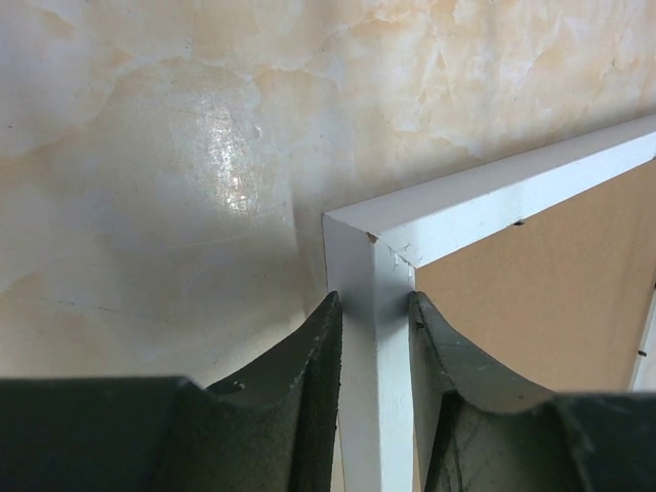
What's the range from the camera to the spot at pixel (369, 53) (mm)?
137 mm.
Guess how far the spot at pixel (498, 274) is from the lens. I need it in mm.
196 mm.
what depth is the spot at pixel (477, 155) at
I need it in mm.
184 mm.
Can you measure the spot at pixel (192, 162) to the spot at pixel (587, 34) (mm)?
207 mm.
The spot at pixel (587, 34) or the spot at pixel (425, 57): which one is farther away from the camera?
The spot at pixel (587, 34).
